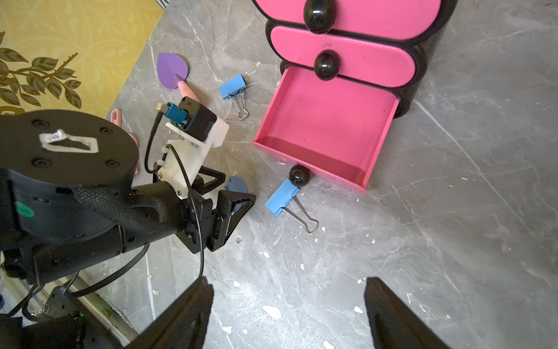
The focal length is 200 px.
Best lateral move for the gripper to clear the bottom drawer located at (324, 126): left.
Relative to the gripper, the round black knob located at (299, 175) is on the right.
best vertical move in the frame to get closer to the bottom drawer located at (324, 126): up
